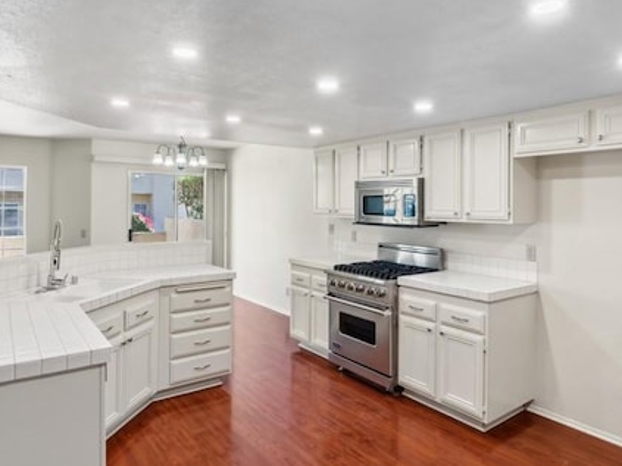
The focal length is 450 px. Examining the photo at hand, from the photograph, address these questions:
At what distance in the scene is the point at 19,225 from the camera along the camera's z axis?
6717 mm

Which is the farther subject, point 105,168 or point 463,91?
point 105,168

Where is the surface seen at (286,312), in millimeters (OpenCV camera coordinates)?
(-346, 1092, 6344)

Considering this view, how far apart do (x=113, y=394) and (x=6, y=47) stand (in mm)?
2112

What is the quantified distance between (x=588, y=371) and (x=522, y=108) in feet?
6.18

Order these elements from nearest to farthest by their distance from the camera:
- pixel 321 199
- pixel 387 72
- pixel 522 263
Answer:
pixel 387 72
pixel 522 263
pixel 321 199

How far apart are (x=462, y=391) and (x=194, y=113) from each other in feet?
9.35

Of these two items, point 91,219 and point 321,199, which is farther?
point 91,219

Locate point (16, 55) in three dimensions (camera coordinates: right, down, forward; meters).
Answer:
(-1.43, -0.87, 2.18)

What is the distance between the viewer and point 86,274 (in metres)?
3.58

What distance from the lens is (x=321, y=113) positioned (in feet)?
11.1

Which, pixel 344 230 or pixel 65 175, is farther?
pixel 65 175

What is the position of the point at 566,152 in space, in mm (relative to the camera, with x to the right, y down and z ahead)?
(1722, -547, 2987)

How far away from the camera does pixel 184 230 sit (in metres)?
4.87

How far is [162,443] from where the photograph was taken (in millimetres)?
3007

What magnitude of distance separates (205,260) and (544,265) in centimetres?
296

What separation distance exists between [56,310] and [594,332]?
131 inches

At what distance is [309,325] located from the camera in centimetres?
473

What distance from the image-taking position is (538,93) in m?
2.71

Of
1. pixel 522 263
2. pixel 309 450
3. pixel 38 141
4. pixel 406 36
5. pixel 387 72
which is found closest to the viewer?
pixel 406 36

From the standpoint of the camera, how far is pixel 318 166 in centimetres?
520

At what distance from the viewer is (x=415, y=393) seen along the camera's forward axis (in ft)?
12.0

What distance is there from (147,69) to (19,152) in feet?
17.5
